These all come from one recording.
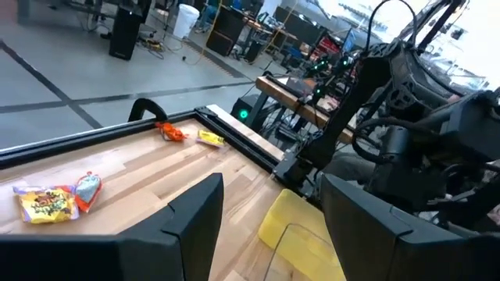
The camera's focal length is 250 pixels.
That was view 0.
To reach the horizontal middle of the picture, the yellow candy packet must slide right.
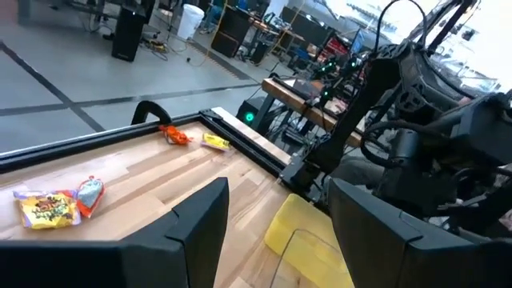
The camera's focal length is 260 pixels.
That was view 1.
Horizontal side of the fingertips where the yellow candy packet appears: left
